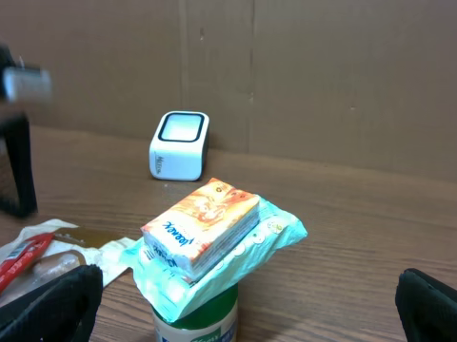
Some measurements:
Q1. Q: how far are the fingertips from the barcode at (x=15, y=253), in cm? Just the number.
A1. 32.7

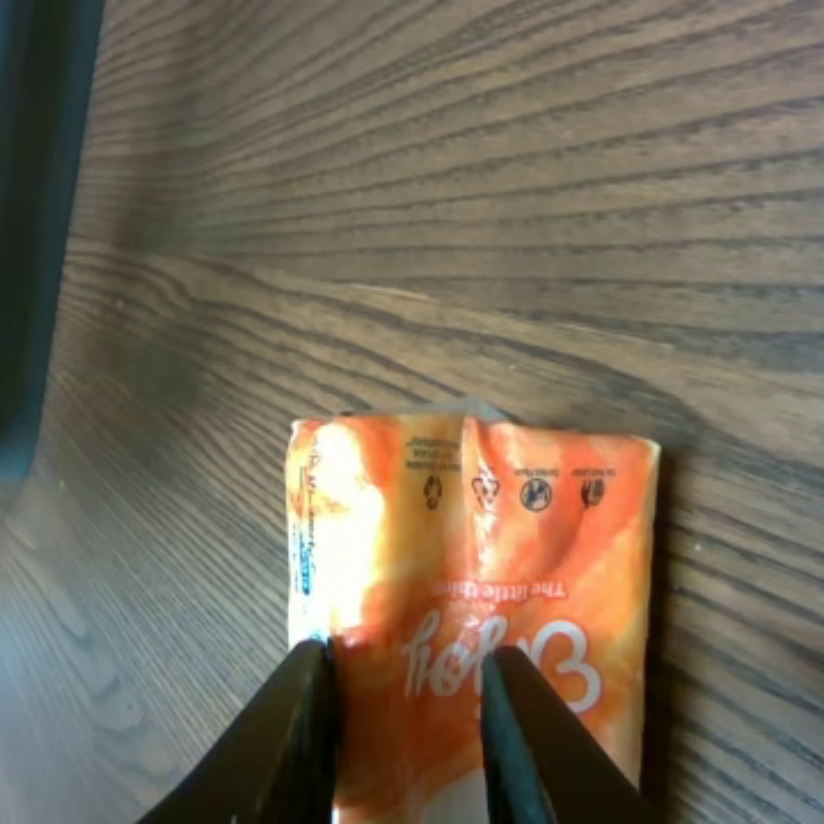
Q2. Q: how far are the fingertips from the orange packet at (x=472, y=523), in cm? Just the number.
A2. 2.1

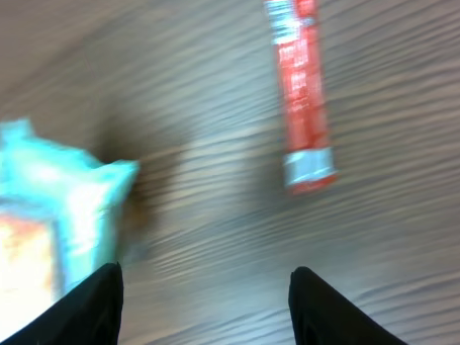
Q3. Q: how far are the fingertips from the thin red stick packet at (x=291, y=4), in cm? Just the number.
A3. 22.2

